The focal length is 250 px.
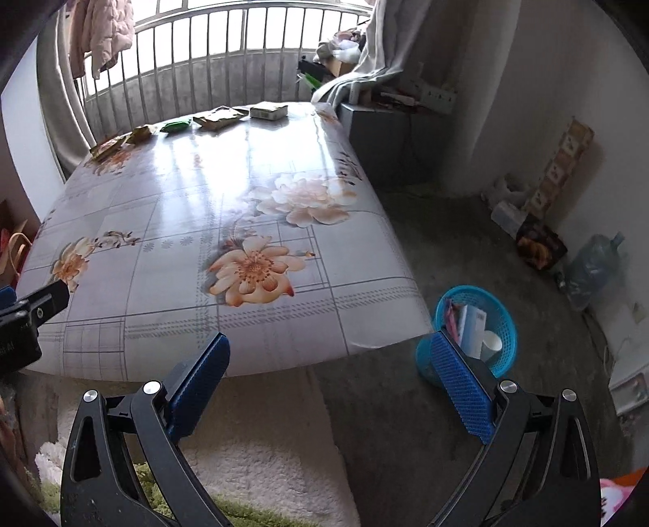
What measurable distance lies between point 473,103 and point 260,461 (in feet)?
4.535

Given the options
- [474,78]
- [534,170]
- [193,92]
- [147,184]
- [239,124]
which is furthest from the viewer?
[193,92]

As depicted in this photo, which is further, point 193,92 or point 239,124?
point 193,92

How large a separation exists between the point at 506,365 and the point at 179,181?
71.8 centimetres

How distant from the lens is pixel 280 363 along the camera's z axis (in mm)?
170

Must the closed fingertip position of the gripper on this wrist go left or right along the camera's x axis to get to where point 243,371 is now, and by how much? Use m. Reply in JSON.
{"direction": "left", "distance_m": 0.066}

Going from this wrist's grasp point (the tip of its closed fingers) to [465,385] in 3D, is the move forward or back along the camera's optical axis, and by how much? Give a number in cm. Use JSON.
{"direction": "back", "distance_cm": 5.5}

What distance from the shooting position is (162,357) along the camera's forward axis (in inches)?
6.12

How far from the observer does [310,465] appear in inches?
6.17

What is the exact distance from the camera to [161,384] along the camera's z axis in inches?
2.54

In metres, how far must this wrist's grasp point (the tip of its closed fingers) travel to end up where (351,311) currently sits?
0.073

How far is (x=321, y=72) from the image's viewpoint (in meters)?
1.191

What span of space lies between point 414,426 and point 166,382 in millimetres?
660

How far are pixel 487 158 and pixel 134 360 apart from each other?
1485 millimetres

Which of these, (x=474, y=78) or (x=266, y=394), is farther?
(x=474, y=78)

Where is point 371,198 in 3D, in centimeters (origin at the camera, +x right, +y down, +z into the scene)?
(5.1, -8.7, 30.5)

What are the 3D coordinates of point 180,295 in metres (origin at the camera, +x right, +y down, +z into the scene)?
(-0.134, 0.026, 0.191)

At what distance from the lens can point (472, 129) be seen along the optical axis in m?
0.927

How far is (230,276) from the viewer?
0.687 ft

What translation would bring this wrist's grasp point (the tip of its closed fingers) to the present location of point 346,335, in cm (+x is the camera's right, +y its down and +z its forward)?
(1.1, 1.7, 5.8)

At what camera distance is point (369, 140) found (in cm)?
88.2

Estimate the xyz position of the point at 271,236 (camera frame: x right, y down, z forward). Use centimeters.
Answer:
(-6.0, -3.0, 24.3)

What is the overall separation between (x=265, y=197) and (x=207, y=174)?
0.112 metres

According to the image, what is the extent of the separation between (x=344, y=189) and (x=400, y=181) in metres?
0.940

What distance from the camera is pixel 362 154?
0.928 meters

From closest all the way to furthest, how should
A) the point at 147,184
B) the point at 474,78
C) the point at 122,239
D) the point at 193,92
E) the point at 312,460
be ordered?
the point at 312,460 → the point at 122,239 → the point at 147,184 → the point at 474,78 → the point at 193,92
